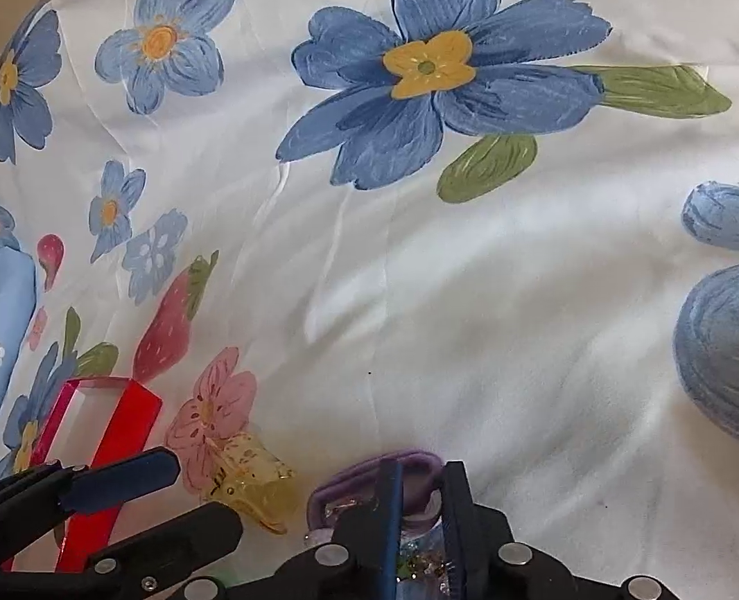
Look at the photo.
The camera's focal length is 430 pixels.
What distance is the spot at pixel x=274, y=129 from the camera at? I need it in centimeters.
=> 38.2 centimeters.
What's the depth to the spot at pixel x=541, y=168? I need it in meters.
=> 0.189 meters.
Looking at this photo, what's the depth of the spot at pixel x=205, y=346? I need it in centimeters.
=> 24.9 centimeters.
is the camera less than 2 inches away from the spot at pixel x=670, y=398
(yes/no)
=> No.
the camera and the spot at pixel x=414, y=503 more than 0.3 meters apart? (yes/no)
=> No.
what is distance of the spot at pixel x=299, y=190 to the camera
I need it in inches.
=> 11.7 inches.
